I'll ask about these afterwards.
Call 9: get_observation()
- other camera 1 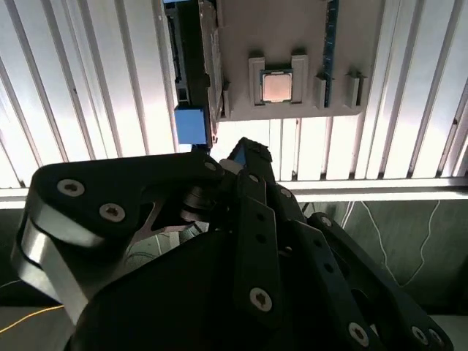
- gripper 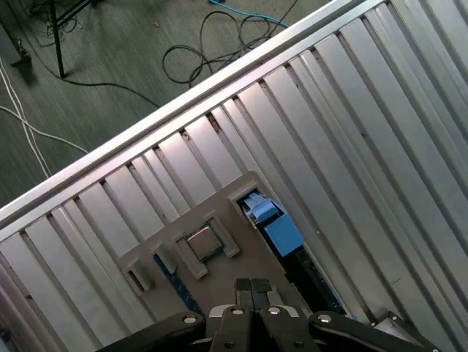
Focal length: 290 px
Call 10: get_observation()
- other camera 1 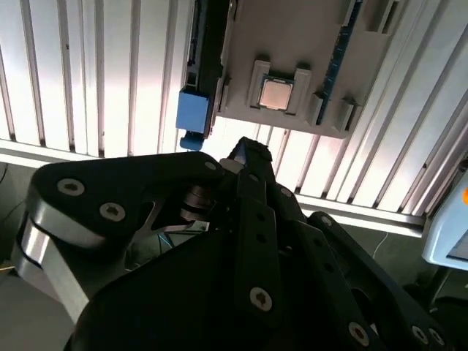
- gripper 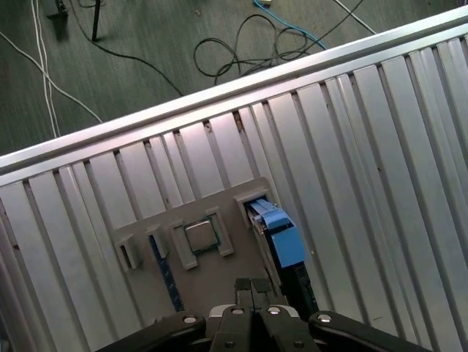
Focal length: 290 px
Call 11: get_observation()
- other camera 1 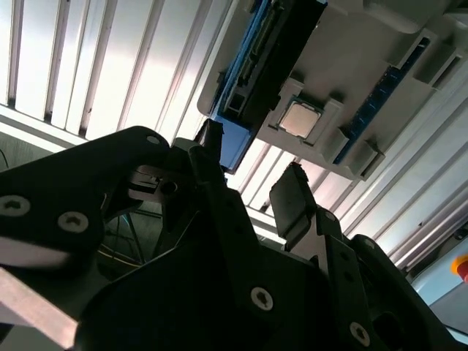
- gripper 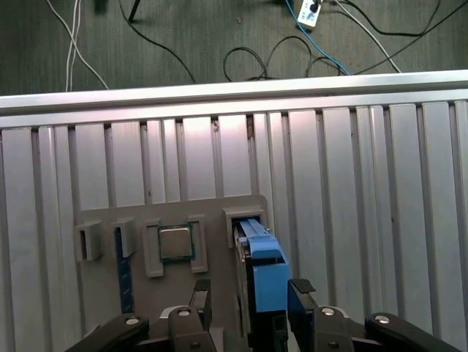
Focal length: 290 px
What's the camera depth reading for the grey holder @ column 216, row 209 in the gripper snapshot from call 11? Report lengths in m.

0.317

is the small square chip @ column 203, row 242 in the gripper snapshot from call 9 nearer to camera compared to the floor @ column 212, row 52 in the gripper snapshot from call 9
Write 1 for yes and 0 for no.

1

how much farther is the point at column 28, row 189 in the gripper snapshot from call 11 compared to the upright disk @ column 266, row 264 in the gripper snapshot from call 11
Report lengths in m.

0.150

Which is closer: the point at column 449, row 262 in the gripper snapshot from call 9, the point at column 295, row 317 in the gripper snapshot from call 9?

point at column 295, row 317 in the gripper snapshot from call 9

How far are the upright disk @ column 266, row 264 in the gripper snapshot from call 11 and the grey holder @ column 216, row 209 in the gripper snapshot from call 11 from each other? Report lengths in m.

0.155

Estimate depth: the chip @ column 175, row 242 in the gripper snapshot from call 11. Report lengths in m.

0.303

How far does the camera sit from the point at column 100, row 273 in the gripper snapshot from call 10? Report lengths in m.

0.369

